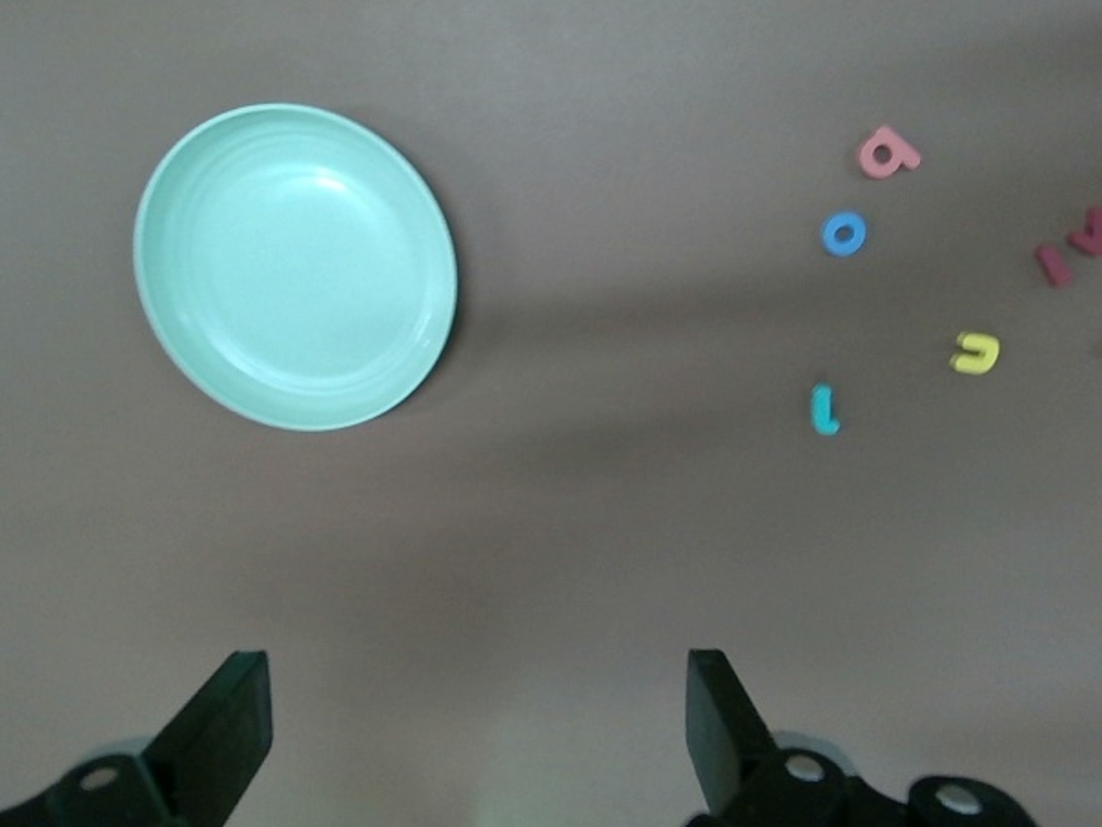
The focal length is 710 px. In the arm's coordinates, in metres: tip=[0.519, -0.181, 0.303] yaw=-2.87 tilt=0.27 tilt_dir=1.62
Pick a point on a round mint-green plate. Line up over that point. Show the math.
Round mint-green plate: at (294, 252)
Where the gripper would land: (537, 329)
Error right in the picture ≈ -0.152 m
Error up in the picture ≈ 0.052 m
Picture right, in the arm's axes = (cos(yaw), sin(yaw)) = (cos(-2.87), sin(-2.87)) = (-0.963, -0.268)
Picture up, in the arm's axes = (-sin(yaw), cos(yaw)) = (0.268, -0.963)
Move = error right · picture right + error up · picture up = -0.152 · (-0.963, -0.268) + 0.052 · (0.268, -0.963) = (0.160, -0.009) m
Target = tip + move = (0.519, -0.181) + (0.160, -0.009) = (0.679, -0.190) m
Length of the move = √(0.160² + (-0.009)²) = 0.160 m
Lined up to begin with (within 0.02 m)? 0.160 ≥ 0.02, so no
